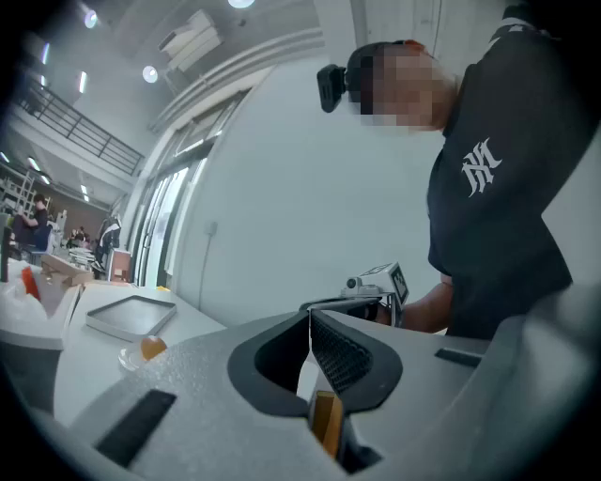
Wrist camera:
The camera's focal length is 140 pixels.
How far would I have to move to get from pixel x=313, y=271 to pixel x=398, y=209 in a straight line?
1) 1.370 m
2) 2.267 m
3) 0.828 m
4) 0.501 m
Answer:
4) 0.501 m
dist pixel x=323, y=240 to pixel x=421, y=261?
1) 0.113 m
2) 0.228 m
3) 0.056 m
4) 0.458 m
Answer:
4) 0.458 m
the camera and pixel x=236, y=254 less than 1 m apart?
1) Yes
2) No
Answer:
1) Yes
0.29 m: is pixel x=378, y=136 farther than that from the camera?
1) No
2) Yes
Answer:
2) Yes
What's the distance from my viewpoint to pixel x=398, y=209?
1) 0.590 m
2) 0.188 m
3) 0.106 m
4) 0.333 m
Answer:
1) 0.590 m
